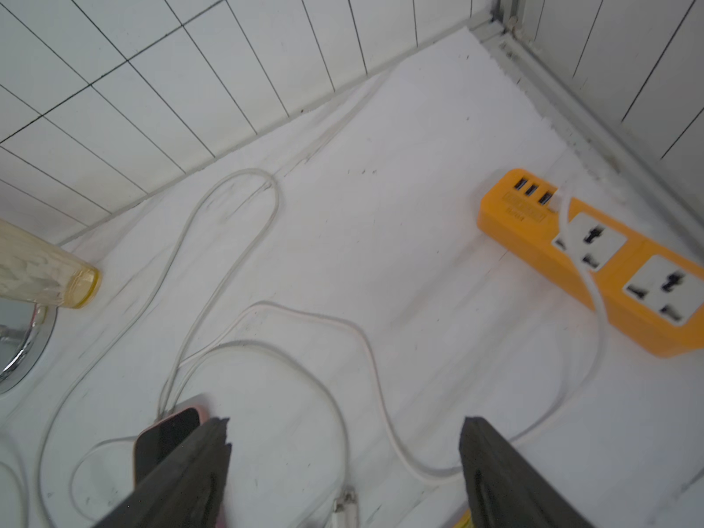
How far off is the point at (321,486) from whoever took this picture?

23.7 centimetres

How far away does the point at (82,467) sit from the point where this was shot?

30.9 centimetres

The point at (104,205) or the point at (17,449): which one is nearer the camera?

the point at (17,449)

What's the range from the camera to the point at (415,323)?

26.5 centimetres

